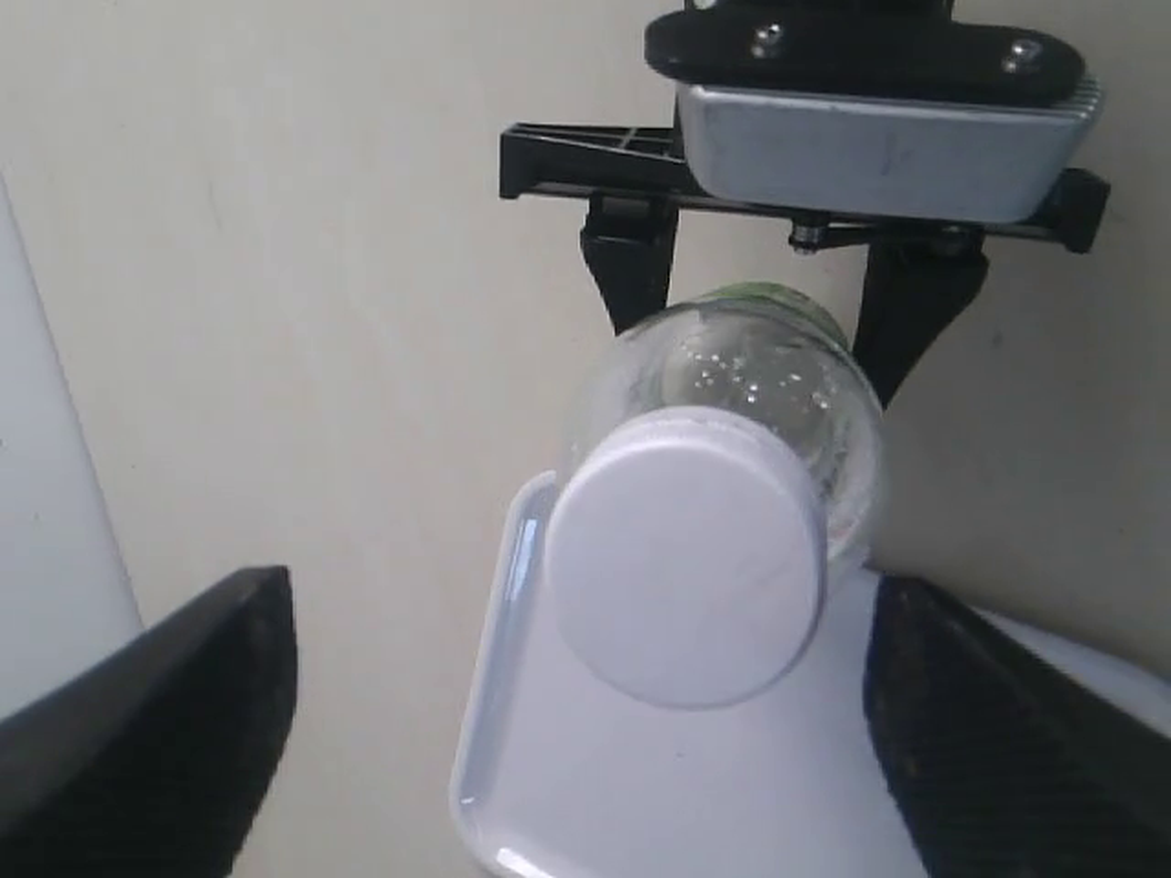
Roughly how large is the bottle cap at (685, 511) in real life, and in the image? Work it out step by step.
Physical size ≈ 4.2 cm
Endpoints: (685, 406), (685, 706)
Size in pixels = 706 − 406 = 300 px
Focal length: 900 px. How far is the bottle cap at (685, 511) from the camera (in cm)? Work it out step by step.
Depth = focal length × physical size / size in pixels = 900 × 4.2 / 300 = 12.6 cm
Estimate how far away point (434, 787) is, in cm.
42.9
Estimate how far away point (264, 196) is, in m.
0.43
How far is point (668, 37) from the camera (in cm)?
16.8
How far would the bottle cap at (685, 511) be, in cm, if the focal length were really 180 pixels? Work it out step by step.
Depth = focal length × physical size / size in pixels = 180 × 4.2 / 300 = 2.5 cm
